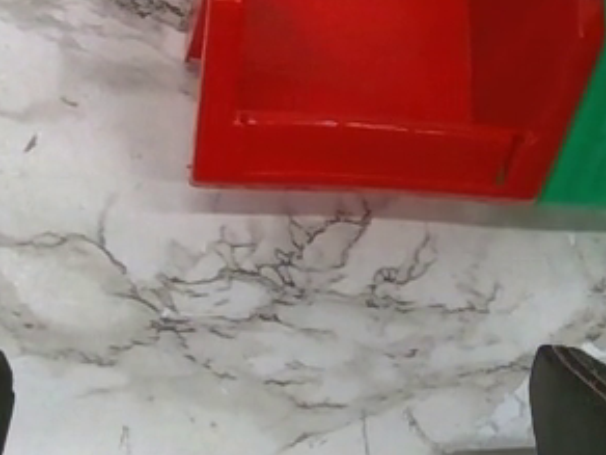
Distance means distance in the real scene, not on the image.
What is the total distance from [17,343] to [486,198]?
164 mm

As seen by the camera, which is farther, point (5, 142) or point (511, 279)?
point (511, 279)

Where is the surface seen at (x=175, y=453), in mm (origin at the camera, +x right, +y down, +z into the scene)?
(-42, 75, 297)

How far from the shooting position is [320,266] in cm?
32.0

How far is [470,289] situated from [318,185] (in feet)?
0.246

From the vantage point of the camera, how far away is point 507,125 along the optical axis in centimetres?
31.5

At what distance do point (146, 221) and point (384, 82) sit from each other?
0.104 meters

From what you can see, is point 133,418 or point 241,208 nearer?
point 133,418

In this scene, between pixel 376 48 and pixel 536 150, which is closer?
pixel 536 150

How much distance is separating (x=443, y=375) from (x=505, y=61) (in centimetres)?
11.4

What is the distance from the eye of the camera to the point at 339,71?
33.5 cm

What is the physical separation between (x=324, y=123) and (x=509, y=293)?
105 mm

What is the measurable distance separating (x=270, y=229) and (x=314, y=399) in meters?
0.061

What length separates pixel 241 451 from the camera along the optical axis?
0.991 feet

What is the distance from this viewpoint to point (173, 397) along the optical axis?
0.300 metres

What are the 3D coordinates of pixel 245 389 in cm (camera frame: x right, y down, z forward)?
(-1.9, 5.5, 30.6)

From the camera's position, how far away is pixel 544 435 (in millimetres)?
142

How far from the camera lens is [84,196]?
306mm

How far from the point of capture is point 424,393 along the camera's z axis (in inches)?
12.61

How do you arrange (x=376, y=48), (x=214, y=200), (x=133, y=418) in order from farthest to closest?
(x=376, y=48) > (x=214, y=200) > (x=133, y=418)

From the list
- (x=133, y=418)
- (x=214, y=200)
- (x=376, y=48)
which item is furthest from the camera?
(x=376, y=48)

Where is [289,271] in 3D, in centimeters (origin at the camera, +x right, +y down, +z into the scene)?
(-0.5, 1.6, 31.8)

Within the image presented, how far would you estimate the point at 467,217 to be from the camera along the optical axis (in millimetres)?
337
